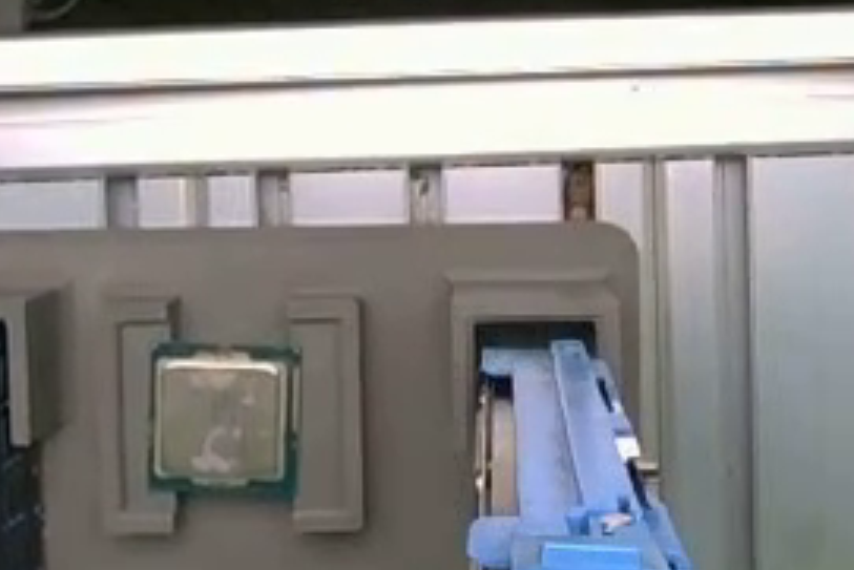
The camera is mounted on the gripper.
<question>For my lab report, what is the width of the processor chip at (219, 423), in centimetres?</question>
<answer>Approx. 3.6 centimetres</answer>
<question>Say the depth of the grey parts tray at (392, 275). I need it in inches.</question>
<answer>Approx. 12.6 inches</answer>
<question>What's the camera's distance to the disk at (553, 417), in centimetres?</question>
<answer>Approx. 20.3 centimetres</answer>
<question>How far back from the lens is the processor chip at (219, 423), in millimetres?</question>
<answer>Approx. 310 millimetres</answer>
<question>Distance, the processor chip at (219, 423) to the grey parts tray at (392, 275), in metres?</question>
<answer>Approx. 0.057 metres</answer>
